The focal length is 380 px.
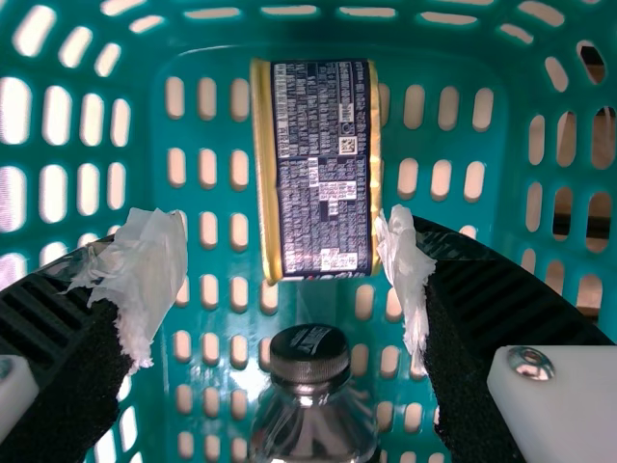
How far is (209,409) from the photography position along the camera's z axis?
240 millimetres

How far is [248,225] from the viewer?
21.1cm

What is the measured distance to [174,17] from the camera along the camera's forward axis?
160 millimetres

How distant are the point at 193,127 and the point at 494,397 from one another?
183 mm

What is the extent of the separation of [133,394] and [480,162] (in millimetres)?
230

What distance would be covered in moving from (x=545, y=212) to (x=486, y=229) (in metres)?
0.038

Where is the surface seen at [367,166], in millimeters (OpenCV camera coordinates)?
(24, -24, 151)

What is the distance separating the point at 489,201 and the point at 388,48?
96 mm

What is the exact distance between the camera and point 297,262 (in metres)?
0.161

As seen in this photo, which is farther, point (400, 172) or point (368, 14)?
point (400, 172)

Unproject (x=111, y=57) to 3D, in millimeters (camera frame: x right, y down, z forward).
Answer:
(-86, -73, 163)

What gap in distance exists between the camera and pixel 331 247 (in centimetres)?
15.9

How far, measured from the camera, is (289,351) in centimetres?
18.1

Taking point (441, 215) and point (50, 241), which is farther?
point (441, 215)

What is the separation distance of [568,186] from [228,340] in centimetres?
19.4

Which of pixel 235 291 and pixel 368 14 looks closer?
pixel 368 14

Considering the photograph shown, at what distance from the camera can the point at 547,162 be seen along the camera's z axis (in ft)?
0.552

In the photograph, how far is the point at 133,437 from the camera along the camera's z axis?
21.4 centimetres

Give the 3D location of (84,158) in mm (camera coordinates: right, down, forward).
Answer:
(-95, -28, 158)

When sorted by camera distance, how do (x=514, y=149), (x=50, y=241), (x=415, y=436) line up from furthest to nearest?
(x=415, y=436) > (x=514, y=149) > (x=50, y=241)

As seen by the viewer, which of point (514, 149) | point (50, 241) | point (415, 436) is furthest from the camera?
point (415, 436)

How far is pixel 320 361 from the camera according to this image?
0.175 m

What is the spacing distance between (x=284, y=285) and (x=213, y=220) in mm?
55
